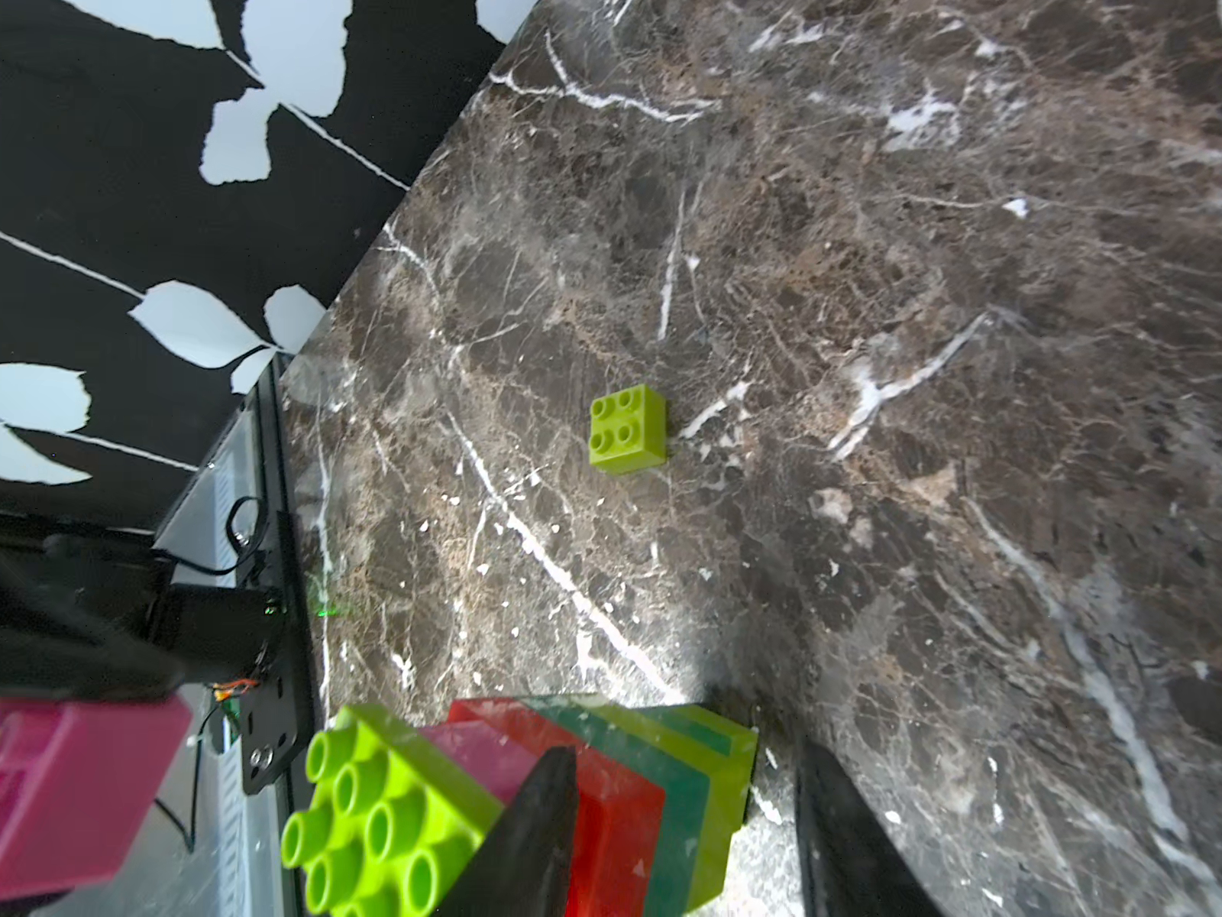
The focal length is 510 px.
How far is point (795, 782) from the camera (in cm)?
18.0
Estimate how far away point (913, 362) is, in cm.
19.5
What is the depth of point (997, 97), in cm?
20.5
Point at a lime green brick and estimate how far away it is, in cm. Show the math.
Location: (627, 415)
Endpoints: (590, 429), (665, 429)
Size in pixels = 665 − 590 = 75 px
Physical size ≈ 3.5 cm
Distance from the camera = focal length × physical size / size in pixels = 510 × 3.5 / 75 = 23.8 cm
